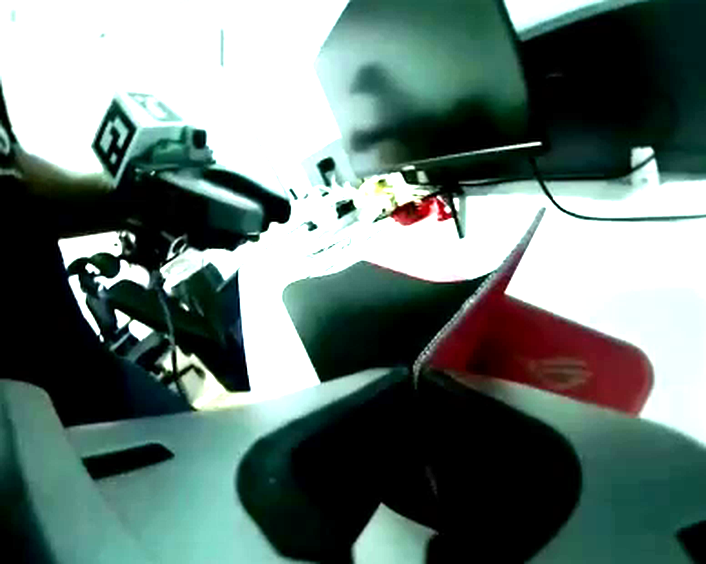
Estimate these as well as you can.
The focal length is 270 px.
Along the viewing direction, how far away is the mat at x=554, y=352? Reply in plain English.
0.187 metres or so.
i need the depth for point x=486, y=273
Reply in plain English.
Depth: 0.312 metres.
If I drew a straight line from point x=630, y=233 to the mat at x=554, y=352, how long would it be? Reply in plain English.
~0.190 metres
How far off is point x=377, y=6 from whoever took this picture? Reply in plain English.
Looks like 0.314 metres.
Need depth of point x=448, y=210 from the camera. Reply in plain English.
About 0.502 metres from the camera.
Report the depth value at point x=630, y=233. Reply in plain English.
Maybe 0.213 metres.
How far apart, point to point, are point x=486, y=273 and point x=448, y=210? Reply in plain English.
Looks like 0.232 metres.
